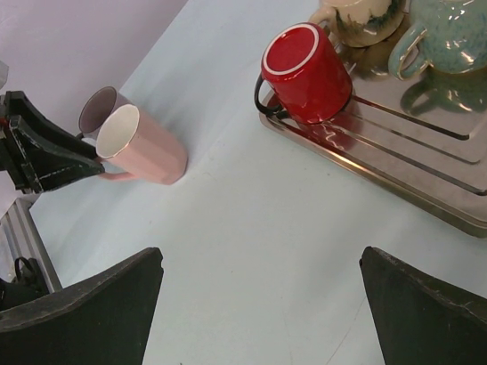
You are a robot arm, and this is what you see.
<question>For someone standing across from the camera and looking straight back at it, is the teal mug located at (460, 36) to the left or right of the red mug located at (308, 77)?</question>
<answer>left</answer>
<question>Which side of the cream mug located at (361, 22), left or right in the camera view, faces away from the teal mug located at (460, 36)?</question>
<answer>left</answer>
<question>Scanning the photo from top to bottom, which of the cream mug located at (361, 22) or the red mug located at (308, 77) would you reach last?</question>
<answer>the red mug</answer>
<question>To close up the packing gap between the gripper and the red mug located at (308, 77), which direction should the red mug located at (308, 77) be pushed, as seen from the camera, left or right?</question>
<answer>left</answer>
